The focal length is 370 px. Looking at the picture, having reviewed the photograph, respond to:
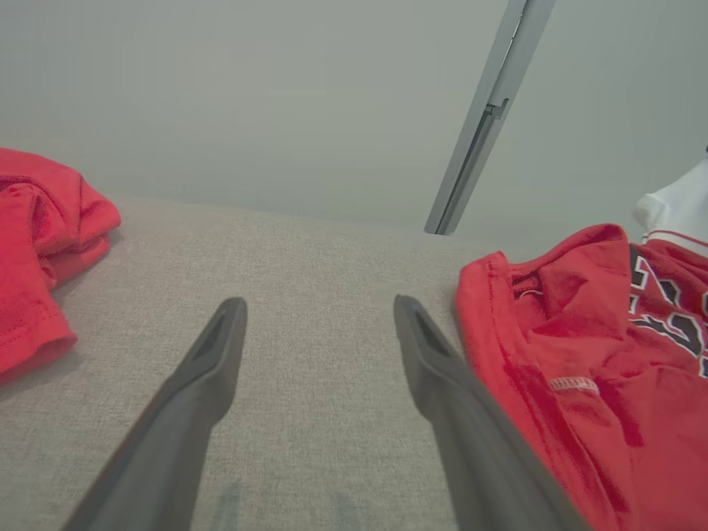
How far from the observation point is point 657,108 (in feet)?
2.305

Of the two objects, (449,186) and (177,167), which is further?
(449,186)

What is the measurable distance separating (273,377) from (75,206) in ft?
0.606

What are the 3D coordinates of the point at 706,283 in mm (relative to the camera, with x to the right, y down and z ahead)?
(282, 15, 305)

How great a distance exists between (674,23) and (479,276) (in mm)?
682

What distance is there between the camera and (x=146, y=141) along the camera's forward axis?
1.886 ft

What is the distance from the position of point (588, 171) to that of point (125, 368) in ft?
2.776

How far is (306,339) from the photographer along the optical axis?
22.7 cm

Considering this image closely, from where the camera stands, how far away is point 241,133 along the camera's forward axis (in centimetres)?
59.9

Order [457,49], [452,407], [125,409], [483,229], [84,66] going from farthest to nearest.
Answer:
[483,229]
[457,49]
[84,66]
[125,409]
[452,407]

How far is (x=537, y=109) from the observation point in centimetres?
67.7

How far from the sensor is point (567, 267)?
0.952ft

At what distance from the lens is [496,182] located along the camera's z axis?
744mm

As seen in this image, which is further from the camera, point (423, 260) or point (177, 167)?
point (177, 167)

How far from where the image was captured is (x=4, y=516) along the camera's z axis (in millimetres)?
118

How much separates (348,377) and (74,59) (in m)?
0.606

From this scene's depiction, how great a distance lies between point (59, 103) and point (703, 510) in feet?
2.594

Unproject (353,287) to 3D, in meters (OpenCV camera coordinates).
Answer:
(-0.001, 0.017, 0.289)

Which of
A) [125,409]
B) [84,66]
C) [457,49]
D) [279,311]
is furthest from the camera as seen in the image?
[457,49]

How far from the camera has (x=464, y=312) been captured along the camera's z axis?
261 mm

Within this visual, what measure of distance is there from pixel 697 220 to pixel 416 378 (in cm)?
37.9

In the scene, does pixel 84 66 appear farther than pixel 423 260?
Yes

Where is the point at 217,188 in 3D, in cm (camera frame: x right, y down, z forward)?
(-23.8, -13.5, 63.9)
